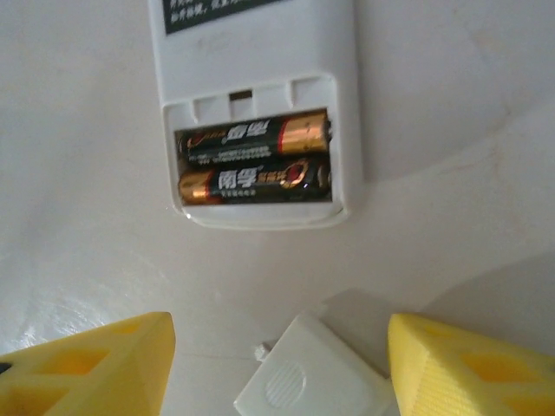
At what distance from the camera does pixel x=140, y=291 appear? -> 13.5 centimeters
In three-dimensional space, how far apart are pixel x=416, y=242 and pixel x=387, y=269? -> 1.1 centimeters
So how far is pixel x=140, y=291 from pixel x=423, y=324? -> 10.4 centimeters
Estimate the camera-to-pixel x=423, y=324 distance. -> 8.2 centimeters
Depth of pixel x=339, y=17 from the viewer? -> 7.4 centimeters
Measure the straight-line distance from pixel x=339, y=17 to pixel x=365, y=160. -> 3.4 centimeters
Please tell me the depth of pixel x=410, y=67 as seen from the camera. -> 8.1 centimeters
